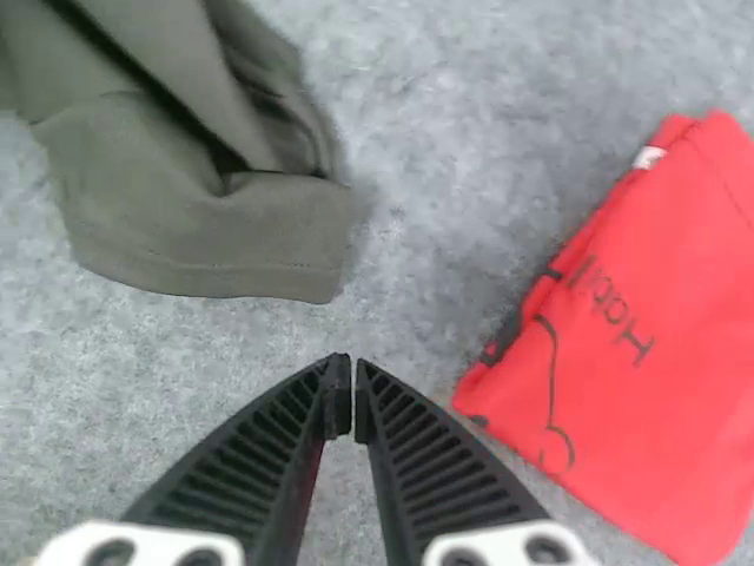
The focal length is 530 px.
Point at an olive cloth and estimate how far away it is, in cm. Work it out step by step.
Position in the image: (184, 135)
Endpoints: (48, 151), (332, 151)
Apparent span = 332 - 48 = 284 px
True span ≈ 10.4 cm
Distance from the camera = focal length · true span / apparent span = 530 · 10.4 / 284 = 19.4 cm
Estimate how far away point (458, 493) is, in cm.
8.9
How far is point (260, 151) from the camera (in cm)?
20.6
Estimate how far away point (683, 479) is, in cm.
24.3
